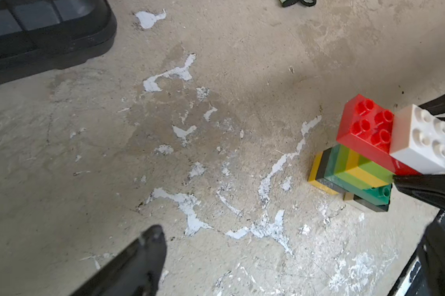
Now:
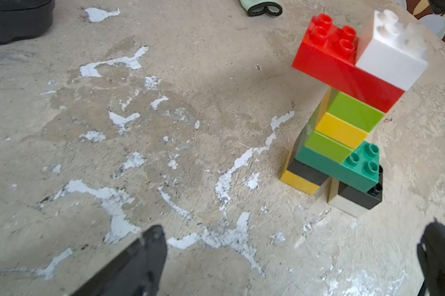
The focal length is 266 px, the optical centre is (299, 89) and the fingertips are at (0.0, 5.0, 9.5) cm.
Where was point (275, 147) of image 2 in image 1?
[304, 152]
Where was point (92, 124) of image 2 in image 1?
[162, 139]
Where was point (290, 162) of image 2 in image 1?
[317, 173]
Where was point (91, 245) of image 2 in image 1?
[177, 237]
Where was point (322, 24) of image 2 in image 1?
[364, 108]
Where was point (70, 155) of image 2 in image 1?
[150, 167]
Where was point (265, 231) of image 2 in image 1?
[295, 224]
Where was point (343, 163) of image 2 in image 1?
[361, 190]
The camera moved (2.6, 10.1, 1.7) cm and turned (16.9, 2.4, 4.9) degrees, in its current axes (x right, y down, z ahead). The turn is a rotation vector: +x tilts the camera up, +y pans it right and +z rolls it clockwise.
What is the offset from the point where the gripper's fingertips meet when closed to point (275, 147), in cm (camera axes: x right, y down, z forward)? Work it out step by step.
Match in image 1: (304, 152)
Lens distortion: small
Corrected for the turn = (304, 152) rotated by (-16.9, -2.4, -4.9) degrees = (302, 244)
Disparity in y = 244 - 147 = 97 px
Pixels from centre = 244 - 89 = 155 px
Depth = (focal length × move down - pixels from centre × move ahead) / disparity = (266 × 10.1 - 155 × 1.7) / 97 = (2686.6 - 263.5) / 97 = 2423.1 / 97 = 25.0 cm
Right of the camera ≈ -2.3 cm
Down from the camera ≈ 5.1 cm
Offset = (right, down, depth) - fingertips = (-2.3, 5.1, 25.0) - (0.0, 5.0, 9.5) = (-2.3, 0.1, 15.5) cm
Would closing now pinch that exact spot? no
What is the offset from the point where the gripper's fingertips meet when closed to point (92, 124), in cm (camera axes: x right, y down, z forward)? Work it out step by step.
Match in image 1: (162, 139)
Lens distortion: small
Corrected for the turn = (162, 139) rotated by (-16.9, -2.4, -4.9) degrees = (139, 245)
Disparity in y = 245 - 124 = 121 px
Pixels from centre = 245 - 89 = 156 px
Depth = (focal length × move down - pixels from centre × move ahead) / disparity = (266 × 10.1 - 156 × 1.7) / 121 = (2686.6 - 265.2) / 121 = 2421.4 / 121 = 20.0 cm
Right of the camera = (x - centre x) × depth / focal length = (92 - 299) × 20.0 / 266 = -15.6 cm
Down from the camera = (y - centre y) × depth / focal length = (124 - 89) × 20.0 / 266 = 2.6 cm
Offset = (right, down, depth) - fingertips = (-15.6, 2.6, 20.0) - (0.0, 5.0, 9.5) = (-15.6, -2.4, 10.5) cm
Would closing now pinch that exact spot? no
